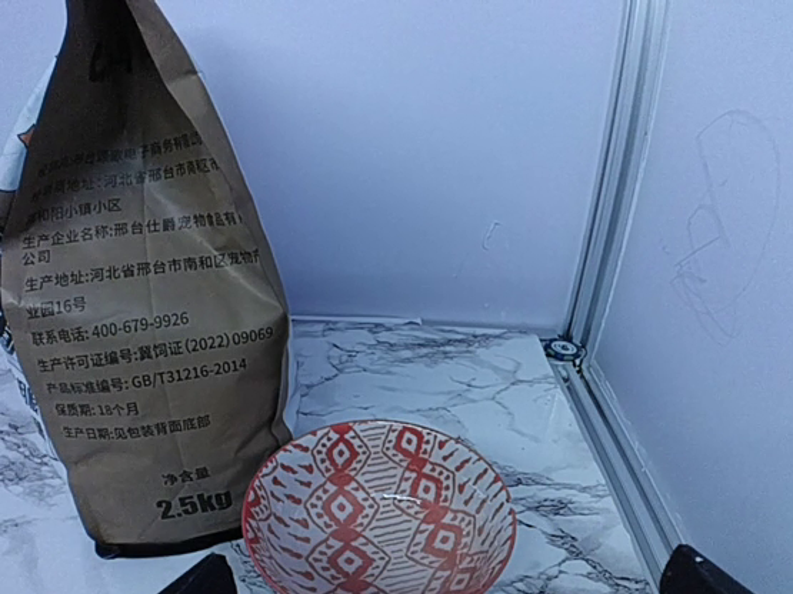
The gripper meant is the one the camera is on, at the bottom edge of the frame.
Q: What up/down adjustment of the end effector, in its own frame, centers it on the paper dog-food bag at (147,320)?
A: up 0.8 inches
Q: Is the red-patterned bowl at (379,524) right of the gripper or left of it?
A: left
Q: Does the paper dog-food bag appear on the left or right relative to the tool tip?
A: left
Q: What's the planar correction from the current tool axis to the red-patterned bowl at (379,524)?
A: left 1.4 inches, down 4.3 inches
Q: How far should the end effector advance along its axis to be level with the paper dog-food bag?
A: 3.7 inches
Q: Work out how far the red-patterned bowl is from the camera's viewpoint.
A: 9.7 inches
